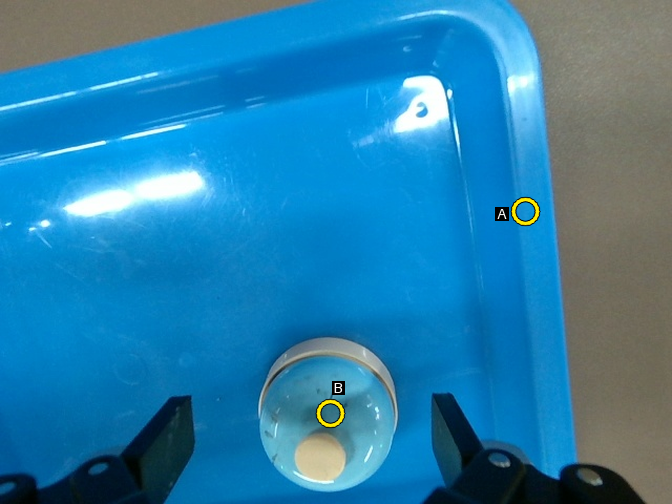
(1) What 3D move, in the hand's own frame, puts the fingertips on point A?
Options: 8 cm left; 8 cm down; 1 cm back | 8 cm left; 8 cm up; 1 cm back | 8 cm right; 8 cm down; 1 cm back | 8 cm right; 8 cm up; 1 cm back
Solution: 8 cm right; 8 cm up; 1 cm back
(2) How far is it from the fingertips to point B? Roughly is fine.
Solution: 1 cm.
